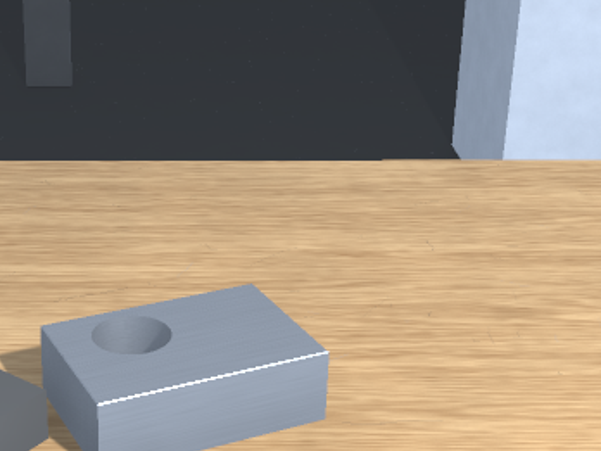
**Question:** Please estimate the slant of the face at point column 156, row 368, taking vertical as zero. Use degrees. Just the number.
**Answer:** 90

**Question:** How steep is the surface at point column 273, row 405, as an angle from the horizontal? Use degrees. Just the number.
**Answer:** 90

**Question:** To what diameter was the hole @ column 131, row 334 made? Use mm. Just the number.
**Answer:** 32

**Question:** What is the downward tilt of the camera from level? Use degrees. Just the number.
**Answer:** 24

